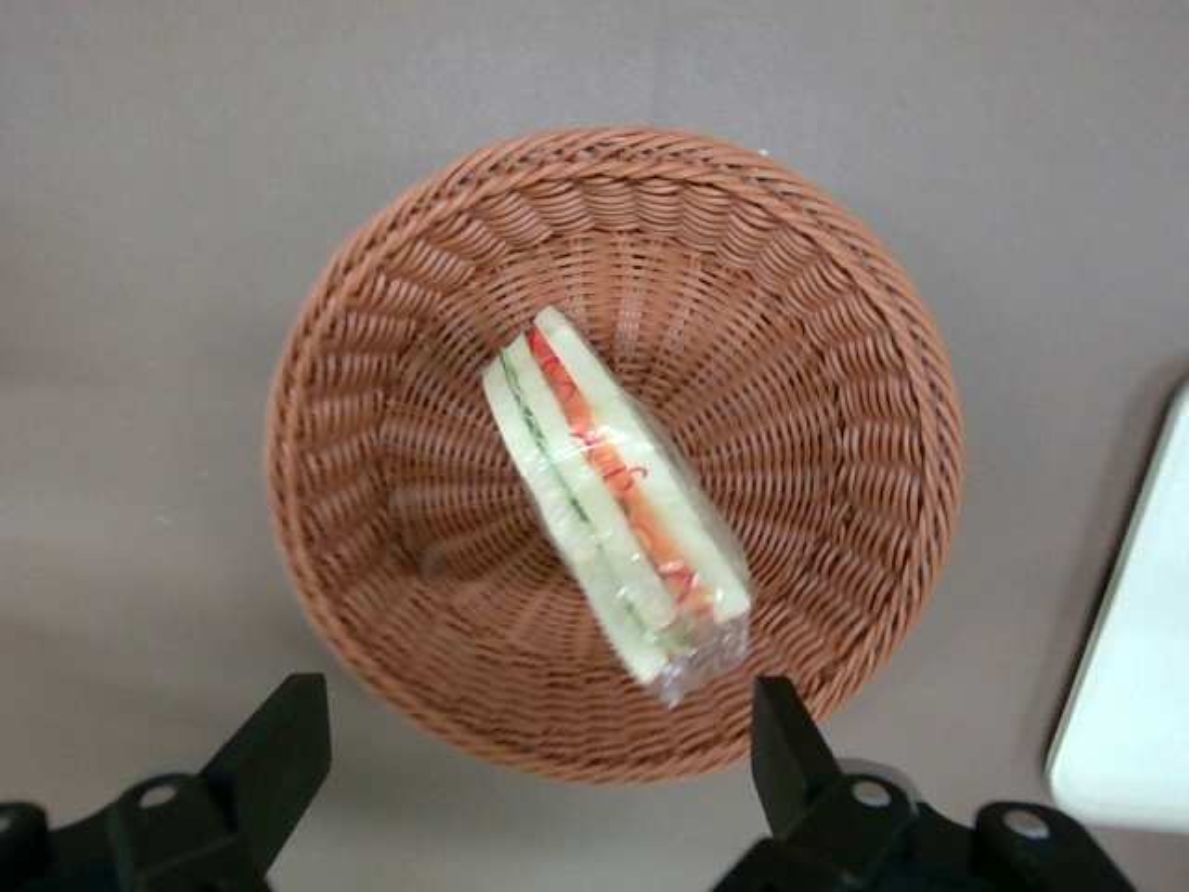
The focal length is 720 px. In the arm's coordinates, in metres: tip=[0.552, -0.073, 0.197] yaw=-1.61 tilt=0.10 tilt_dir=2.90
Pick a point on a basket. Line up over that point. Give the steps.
Basket: at (372, 372)
Spot straight below the gripper: (570, 523)
Offset right in the picture ≈ -0.091 m
Offset up in the picture ≈ 0.046 m
Picture right, in the arm's axes = (cos(yaw), sin(yaw)) = (cos(-1.61), sin(-1.61)) = (-0.039, -0.999)
Picture up, in the arm's axes = (-sin(yaw), cos(yaw)) = (0.999, -0.039)
Move = offset right × picture right + offset up × picture up = -0.091 × (-0.039, -0.999) + 0.046 × (0.999, -0.039) = (0.050, 0.089) m
Target = tip + move = (0.552, -0.073) + (0.050, 0.089) = (0.602, 0.016) m
Length of the move = √(0.050² + 0.089²) = 0.102 m
Lined up before moving (within 0.02 m)? 0.102 ≥ 0.02, so no
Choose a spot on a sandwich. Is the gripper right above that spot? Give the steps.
Sandwich: at (614, 502)
Spot straight below the gripper: (570, 523)
Offset right in the picture ≈ 0.016 m
Offset up in the picture ≈ 0.008 m
Picture right, in the arm's axes = (cos(yaw), sin(yaw)) = (cos(-1.61), sin(-1.61)) = (-0.039, -0.999)
Picture up, in the arm's axes = (-sin(yaw), cos(yaw)) = (0.999, -0.039)
Move = offset right × picture right + offset up × picture up = 0.016 × (-0.039, -0.999) + 0.008 × (0.999, -0.039) = (0.007, -0.016) m
Target = tip + move = (0.552, -0.073) + (0.007, -0.016) = (0.559, -0.089) m
Length of the move = √(0.007² + (-0.016)²) = 0.017 m
Lined up (within 0.02 m)? 0.017 < 0.02, so yes
